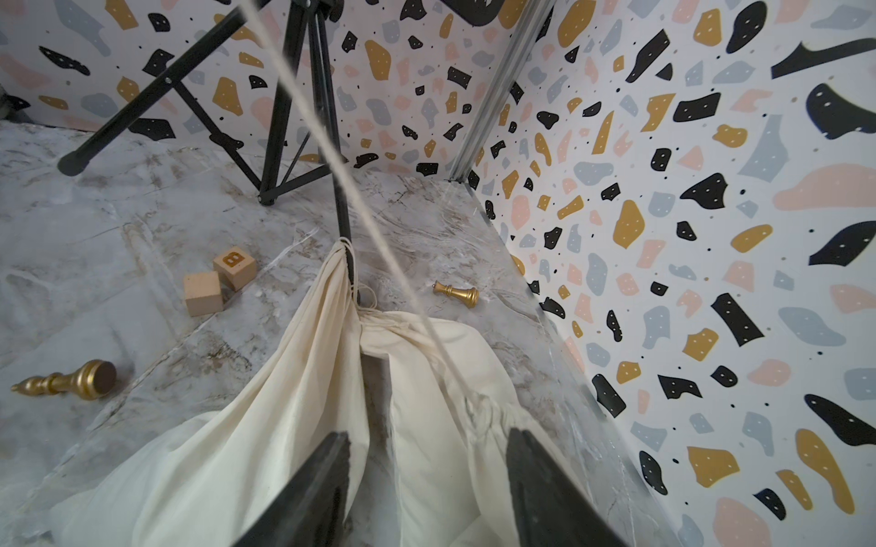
How far to go forward till I'm level with the cream cloth soil bag at (199, 483)?

about 3.9 centimetres

Work out how far left or right the cream cloth soil bag at (199, 483) is from the claw.

left: 13.0 centimetres

